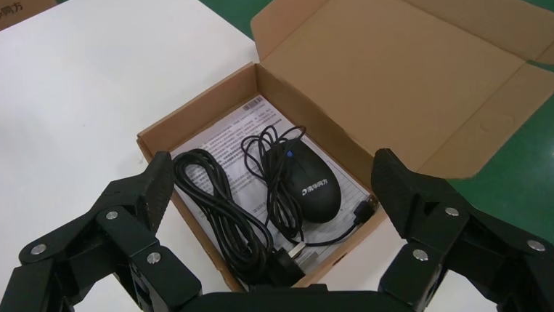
> Determine the length of the black mouse at (310,182). Report lengths in inches.
3.9
> Range to the black mouse at (310,182), in inches?
12.5
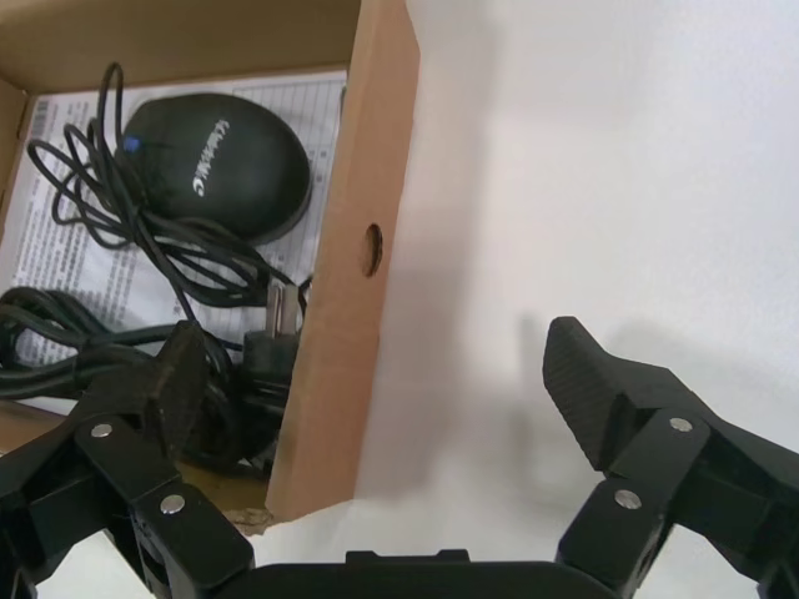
> Range to the black mouse at (215,152), in inches?
7.7
